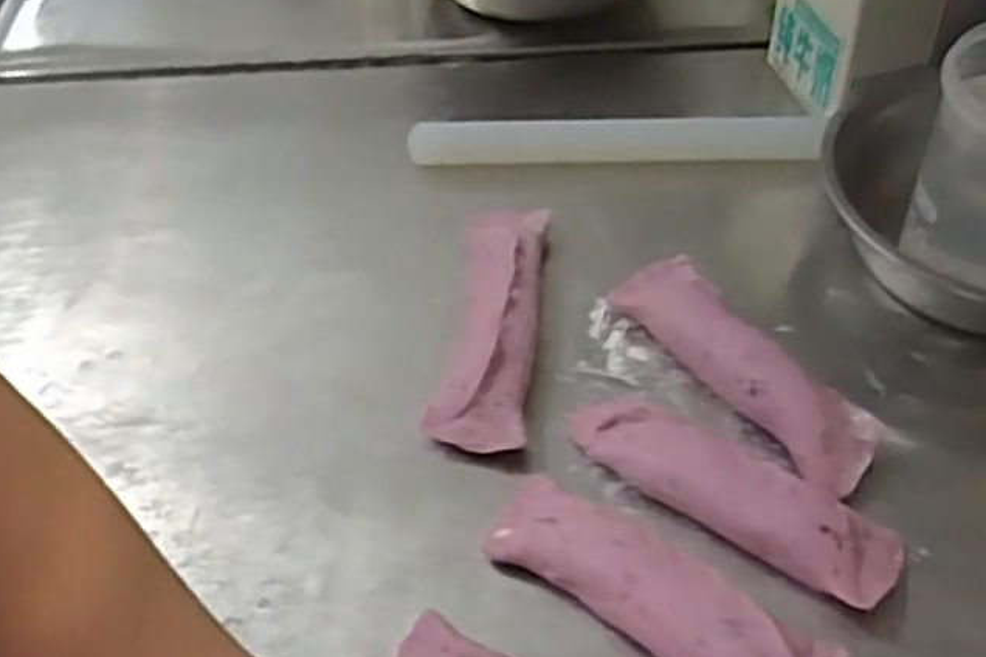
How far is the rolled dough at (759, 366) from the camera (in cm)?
53.9
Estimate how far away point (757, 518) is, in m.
0.472
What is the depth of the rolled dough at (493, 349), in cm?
56.5
